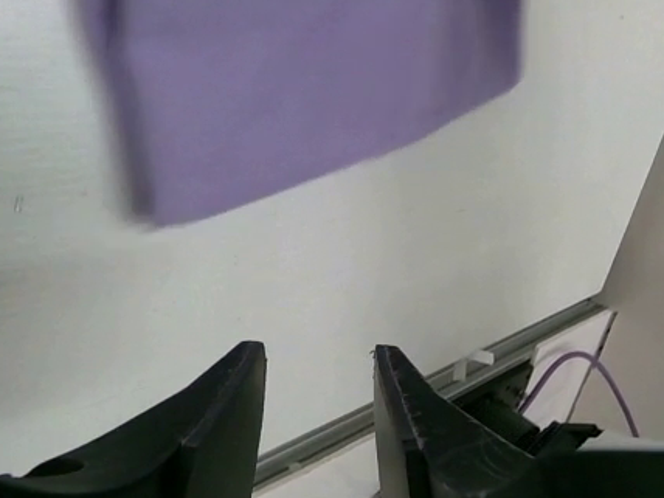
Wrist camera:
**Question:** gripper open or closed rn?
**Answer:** It's open, with a clear gap between the two fingers.

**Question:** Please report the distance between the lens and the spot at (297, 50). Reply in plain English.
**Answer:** I'd estimate 28.9 cm.

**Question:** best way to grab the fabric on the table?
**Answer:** Pinch it lightly near its lower edge and lift slowly so it doesn't bunch up or slip.

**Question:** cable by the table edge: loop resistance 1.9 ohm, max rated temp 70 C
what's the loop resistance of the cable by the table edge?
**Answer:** 1.9 ohm

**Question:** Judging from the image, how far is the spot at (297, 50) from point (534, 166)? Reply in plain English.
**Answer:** They're about 27.0 cm apart.

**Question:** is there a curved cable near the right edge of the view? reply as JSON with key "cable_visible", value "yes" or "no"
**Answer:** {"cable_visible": "yes"}

